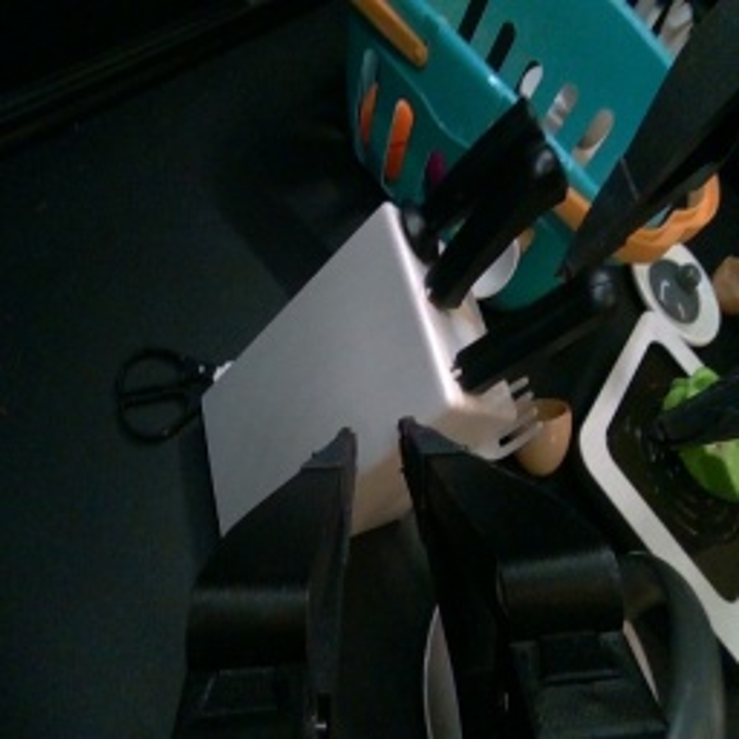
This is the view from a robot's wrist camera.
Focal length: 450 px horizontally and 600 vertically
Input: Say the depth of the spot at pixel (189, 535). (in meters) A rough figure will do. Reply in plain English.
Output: From the lens, the spot at pixel (189, 535) is about 0.23 m away.
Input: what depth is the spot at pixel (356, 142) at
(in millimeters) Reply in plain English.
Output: The depth of the spot at pixel (356, 142) is 339 mm.
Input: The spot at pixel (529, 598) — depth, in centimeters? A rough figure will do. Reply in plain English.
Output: The camera is separated from the spot at pixel (529, 598) by 7 cm.
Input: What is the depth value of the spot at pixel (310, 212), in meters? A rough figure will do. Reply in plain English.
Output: The spot at pixel (310, 212) has a depth from the camera of 0.32 m.
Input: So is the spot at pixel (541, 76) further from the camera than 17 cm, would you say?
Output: Yes.
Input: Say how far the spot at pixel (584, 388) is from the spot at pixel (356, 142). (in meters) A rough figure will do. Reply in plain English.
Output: Taking depth into account, the spot at pixel (584, 388) and the spot at pixel (356, 142) are 0.22 m apart.
